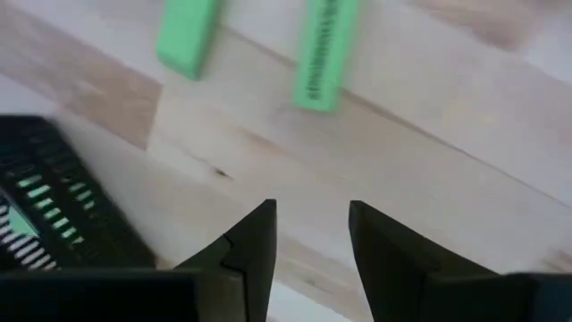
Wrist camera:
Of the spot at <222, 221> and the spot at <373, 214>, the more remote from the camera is the spot at <222, 221>.
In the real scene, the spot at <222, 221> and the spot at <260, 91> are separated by 88 millimetres, point to point.
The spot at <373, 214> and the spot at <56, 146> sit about 197 millimetres from each other.
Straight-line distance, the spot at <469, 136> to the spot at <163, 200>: 180 millimetres.
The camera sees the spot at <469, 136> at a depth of 133 millimetres.
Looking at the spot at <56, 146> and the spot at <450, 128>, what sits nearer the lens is the spot at <450, 128>.
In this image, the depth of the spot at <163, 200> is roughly 191 millimetres.
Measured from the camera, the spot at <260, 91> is 148 millimetres away.
